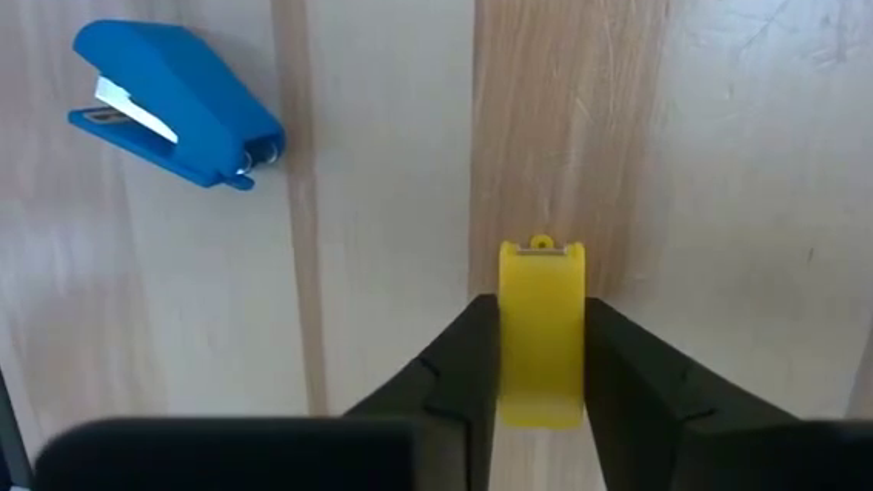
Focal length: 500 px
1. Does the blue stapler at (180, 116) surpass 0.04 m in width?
no
